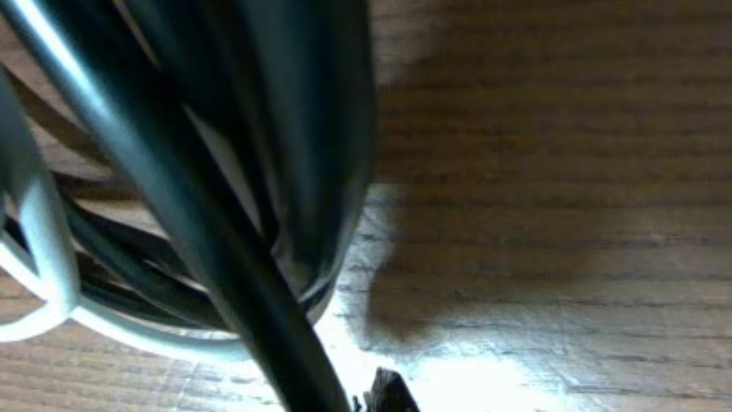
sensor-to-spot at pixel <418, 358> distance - 11.0 cm
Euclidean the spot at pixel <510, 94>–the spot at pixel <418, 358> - 4.9 cm
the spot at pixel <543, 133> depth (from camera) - 9.6 cm
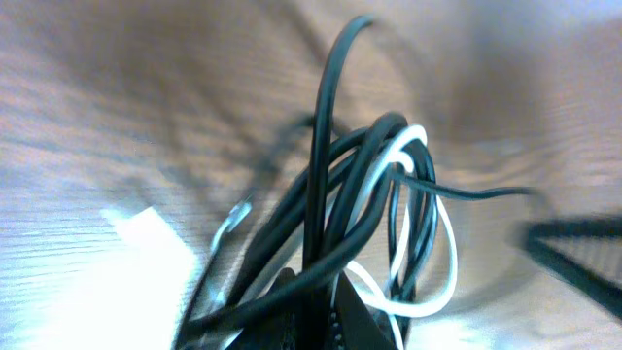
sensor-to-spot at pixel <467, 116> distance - 33.3 cm
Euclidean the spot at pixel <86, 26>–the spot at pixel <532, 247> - 29.6 cm
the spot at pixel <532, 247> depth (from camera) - 20.2 cm
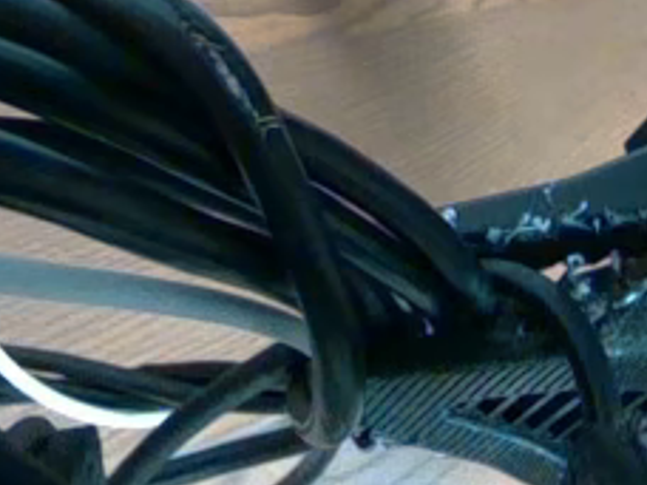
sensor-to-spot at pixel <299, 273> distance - 9.8 cm
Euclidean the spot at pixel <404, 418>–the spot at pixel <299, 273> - 3.2 cm
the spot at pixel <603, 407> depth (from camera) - 10.8 cm
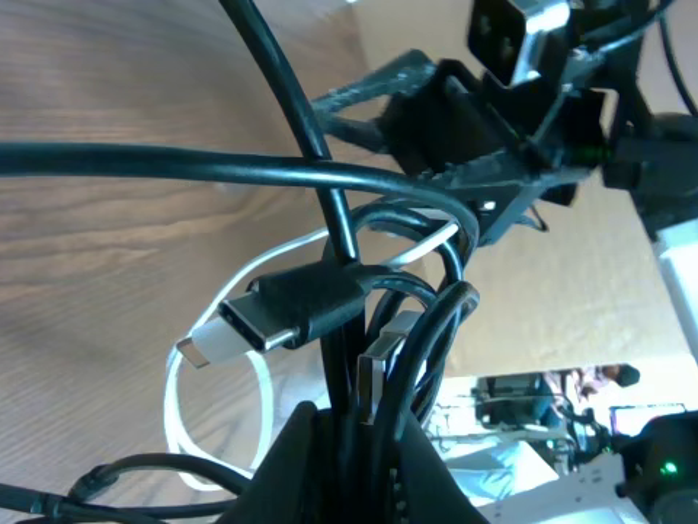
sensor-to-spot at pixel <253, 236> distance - 54.7 cm
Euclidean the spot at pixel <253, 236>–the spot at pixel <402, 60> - 32.4 cm
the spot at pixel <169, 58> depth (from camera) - 48.3 cm
